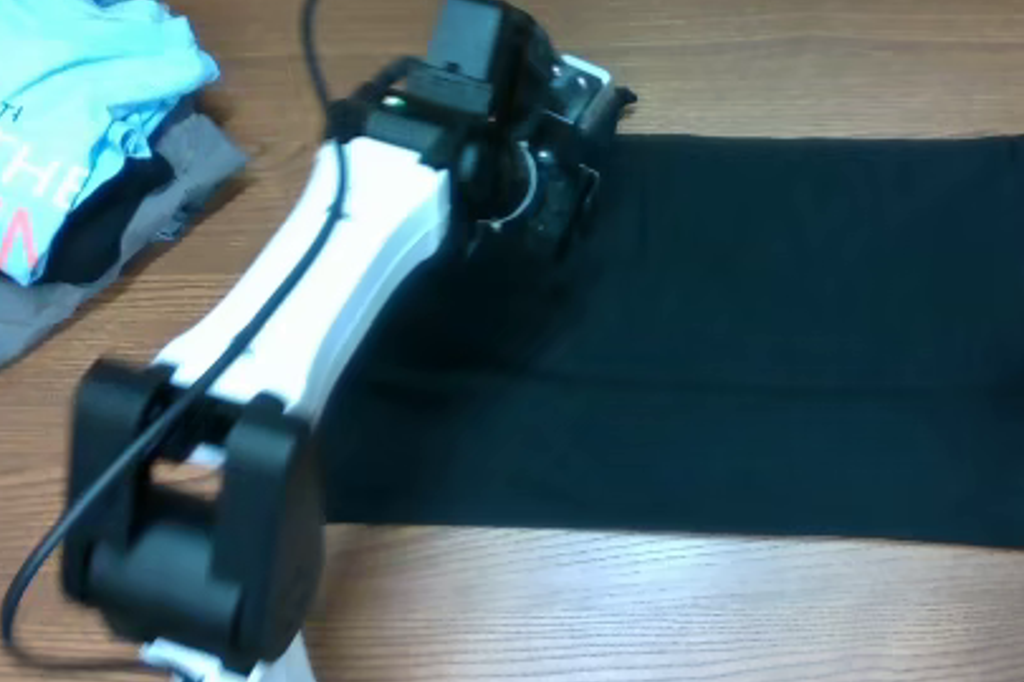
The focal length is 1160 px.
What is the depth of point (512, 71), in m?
0.69
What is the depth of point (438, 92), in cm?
65.9
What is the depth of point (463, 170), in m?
0.61
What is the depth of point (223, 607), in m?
0.46
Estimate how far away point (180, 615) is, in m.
0.47
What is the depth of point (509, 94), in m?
0.69
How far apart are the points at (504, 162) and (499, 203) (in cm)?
2.8
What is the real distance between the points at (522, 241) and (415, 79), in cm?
15.0
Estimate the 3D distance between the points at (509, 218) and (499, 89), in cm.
10.3
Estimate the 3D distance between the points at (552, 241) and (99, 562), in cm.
36.8
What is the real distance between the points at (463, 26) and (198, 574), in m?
0.34
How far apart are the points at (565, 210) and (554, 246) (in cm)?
2.4
